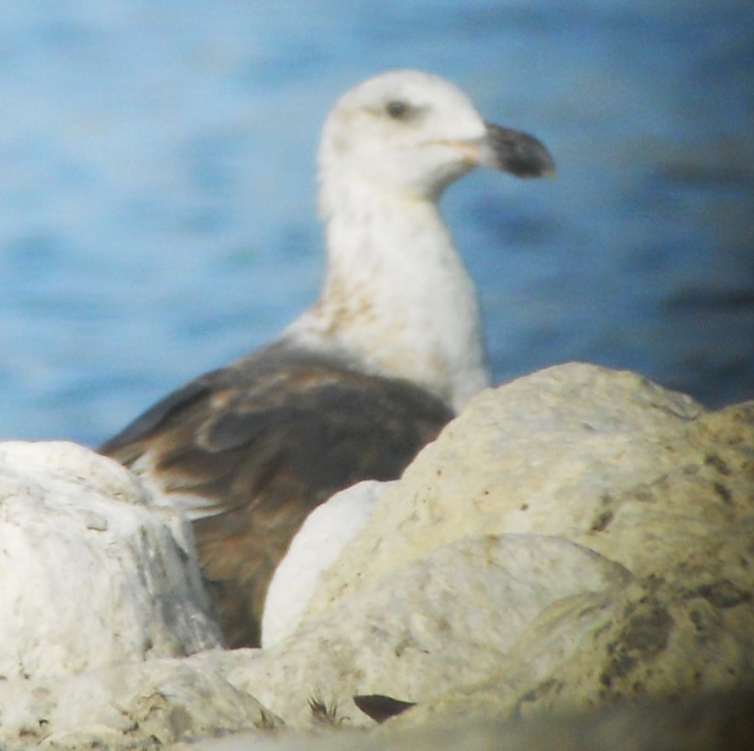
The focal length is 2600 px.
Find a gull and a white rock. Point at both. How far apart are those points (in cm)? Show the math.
Gull: pixel (339, 345), depth ≈ 179.2 cm
White rock: pixel (315, 556), depth ≈ 126.2 cm
Offset in the image plane ≈ 10.8 cm
Depth offset = 179.2 − 126.2 = 53.0 cm
Straight-line distance = √(offset in the image plane² + depth offset²) = √(10.8² + 53.0²) = 54.1 cm
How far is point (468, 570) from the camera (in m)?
1.117
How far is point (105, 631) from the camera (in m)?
1.146
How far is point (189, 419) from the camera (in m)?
1.620
